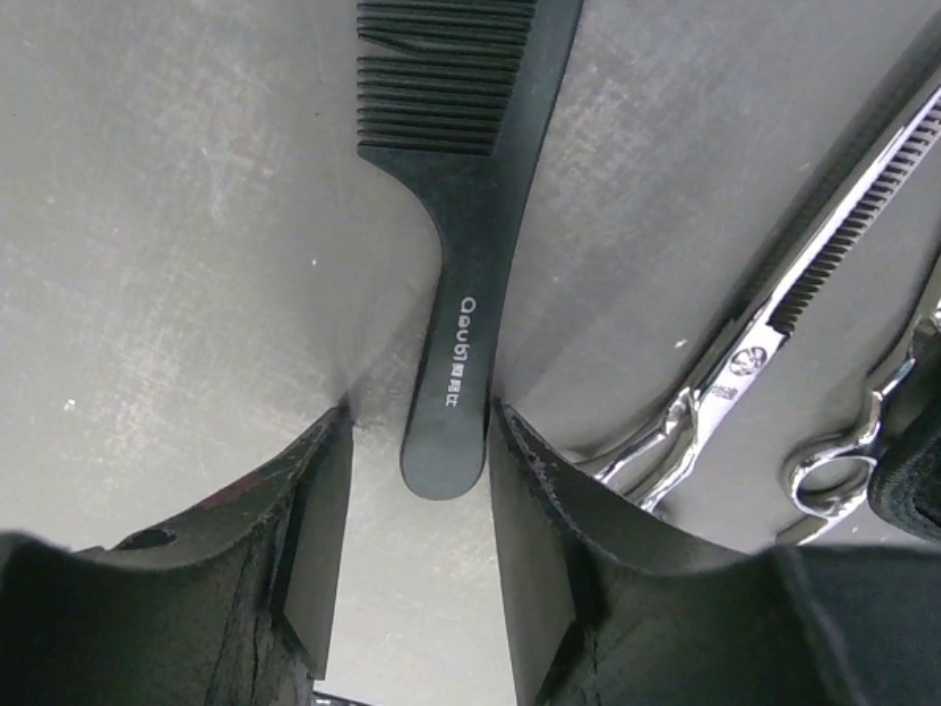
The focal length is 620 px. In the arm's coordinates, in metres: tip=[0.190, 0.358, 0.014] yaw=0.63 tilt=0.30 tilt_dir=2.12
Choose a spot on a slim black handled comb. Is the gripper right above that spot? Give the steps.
Slim black handled comb: at (472, 27)
Spot straight below the gripper: (420, 416)
Gap right in the image ~ 0.009 m
Gap up in the image ~ 0.085 m
Image right, in the arm's axes = (cos(yaw), sin(yaw)) = (cos(0.63), sin(0.63)) = (0.808, 0.589)
Image up, in the arm's axes = (-sin(yaw), cos(yaw)) = (-0.589, 0.808)
Move = gap right * image right + gap up * image up = 0.009 * (0.808, 0.589) + 0.085 * (-0.589, 0.808) = (-0.043, 0.074) m
New position = tip + move = (0.190, 0.358) + (-0.043, 0.074) = (0.147, 0.432) m
Length of the move = sqrt((-0.043)**2 + 0.074**2) = 0.086 m
Lined up (within 0.02 m)? 0.086 >= 0.02, so no
